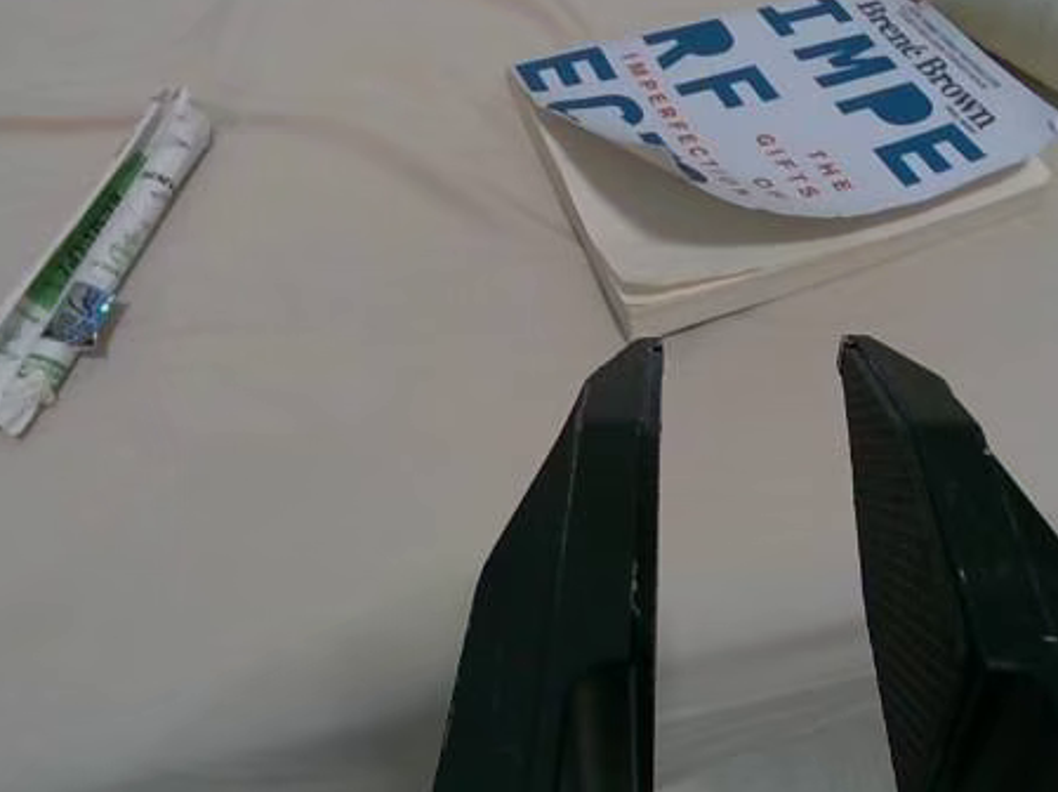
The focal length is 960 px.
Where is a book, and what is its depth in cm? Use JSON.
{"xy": [743, 159], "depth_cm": 38.3}
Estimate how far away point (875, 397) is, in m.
0.094
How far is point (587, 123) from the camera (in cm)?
37.5
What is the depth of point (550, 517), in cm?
7.7
